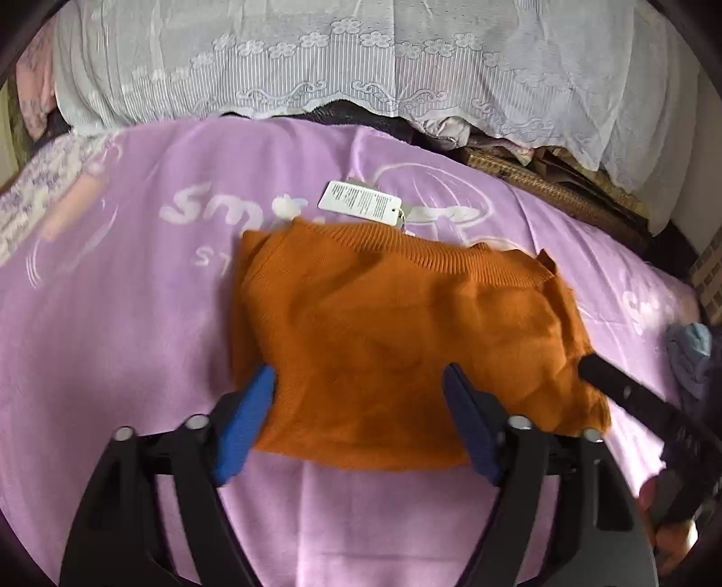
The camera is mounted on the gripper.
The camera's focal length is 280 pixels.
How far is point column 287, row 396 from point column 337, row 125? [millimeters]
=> About 462 mm.
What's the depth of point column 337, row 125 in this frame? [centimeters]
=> About 43.1 cm.
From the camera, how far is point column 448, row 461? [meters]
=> About 0.131 m.
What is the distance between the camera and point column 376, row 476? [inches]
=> About 5.1 in.
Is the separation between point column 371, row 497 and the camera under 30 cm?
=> Yep.
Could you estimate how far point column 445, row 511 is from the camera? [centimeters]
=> About 11.8 cm.
